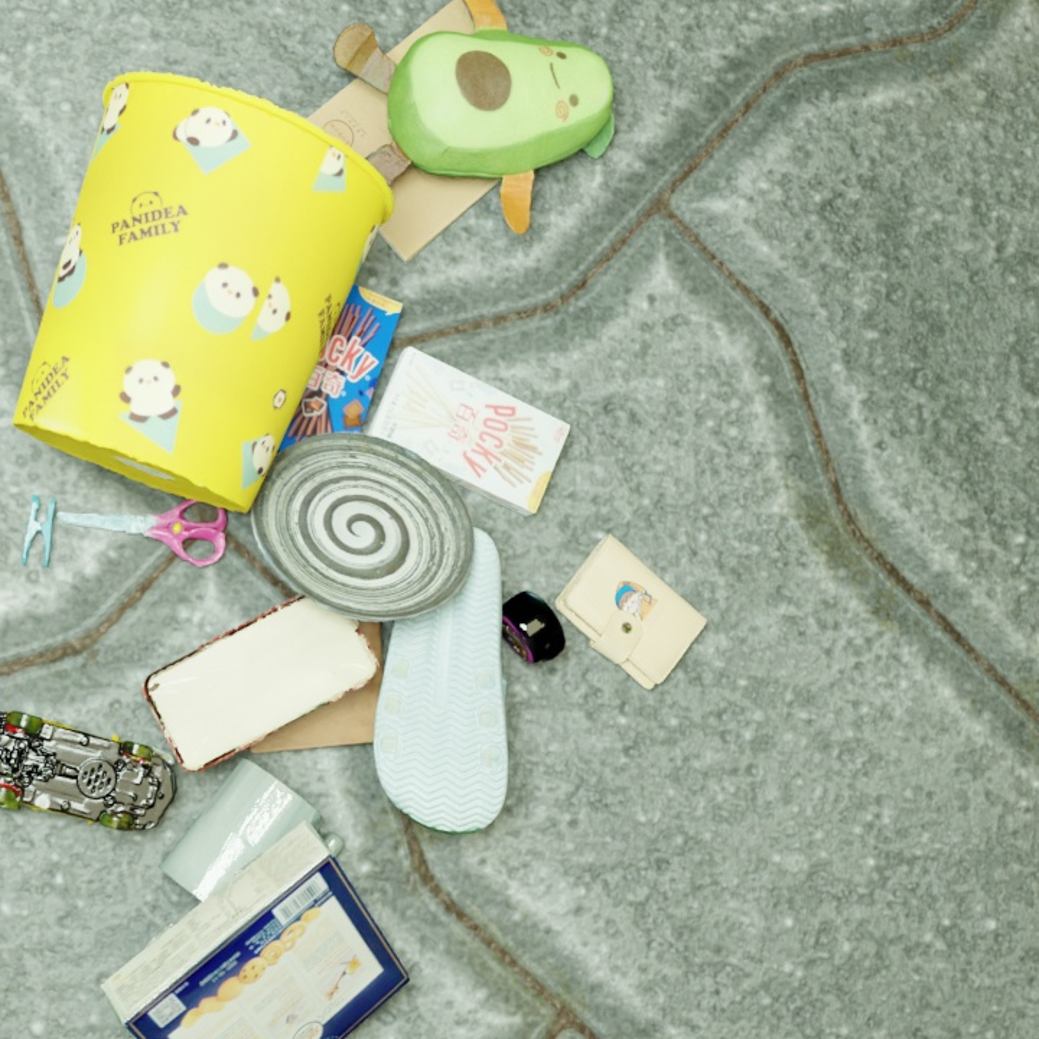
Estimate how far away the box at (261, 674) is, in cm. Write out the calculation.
Edges: (161, 731), (358, 625)
Real span across the line of sight ~ 17.0 cm
Apparent span = sqrt((358 - 161)**2 + (731 - 625)**2) = 224 px
Focal length ~ 1320 px
Depth = focal length * real span / apparent span = 1320 * 17.0 / 224 = 100.2 cm
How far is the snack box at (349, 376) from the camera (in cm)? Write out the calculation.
Edges: (358, 285), (288, 446)
Real span across the line of sight ~ 14.4 cm
Apparent span = sqrt((358 - 288)**2 + (446 - 285)**2) = 176 px
Depth = focal length * real span / apparent span = 1320 * 14.4 / 176 = 108.0 cm
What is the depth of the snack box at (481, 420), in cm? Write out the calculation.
Edges: (384, 388), (553, 471)
Real span across the line of sight ~ 15.8 cm
Apparent span = sqrt((553 - 384)**2 + (471 - 388)**2) = 188 px
Depth = focal length * real span / apparent span = 1320 * 15.8 / 188 = 110.9 cm
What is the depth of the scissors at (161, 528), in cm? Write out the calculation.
Edges: (61, 510), (223, 555)
Real span across the line of sight ~ 13.3 cm
Apparent span = sqrt((223 - 61)**2 + (555 - 510)**2) = 168 px
Depth = focal length * real span / apparent span = 1320 * 13.3 / 168 = 104.5 cm
